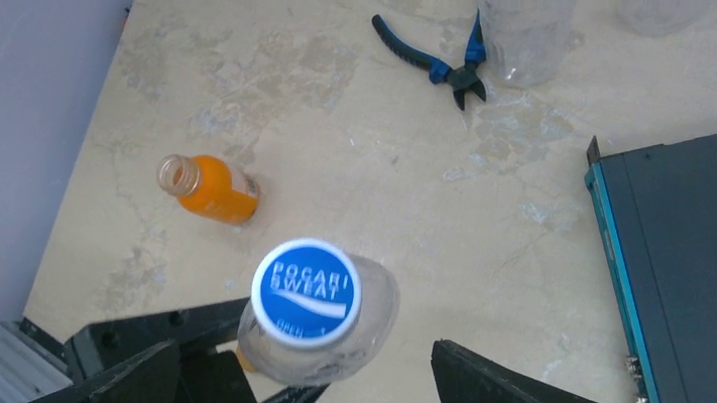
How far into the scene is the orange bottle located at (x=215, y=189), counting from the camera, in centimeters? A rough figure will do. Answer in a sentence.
The z-distance from the camera to the orange bottle located at (x=215, y=189) is 44 centimeters.
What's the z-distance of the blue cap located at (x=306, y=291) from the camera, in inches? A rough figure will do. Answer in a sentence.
The estimated depth of the blue cap located at (x=306, y=291) from the camera is 5 inches.
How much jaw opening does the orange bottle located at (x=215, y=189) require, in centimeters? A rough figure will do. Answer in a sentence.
In reality, the orange bottle located at (x=215, y=189) is 6 centimeters wide.
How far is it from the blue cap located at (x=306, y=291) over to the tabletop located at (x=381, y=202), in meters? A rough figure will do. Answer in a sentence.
A straight line from the blue cap located at (x=306, y=291) to the tabletop located at (x=381, y=202) would be 0.35 meters long.
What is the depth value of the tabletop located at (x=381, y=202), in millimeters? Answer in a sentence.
The distance between the lens and the tabletop located at (x=381, y=202) is 447 millimeters.
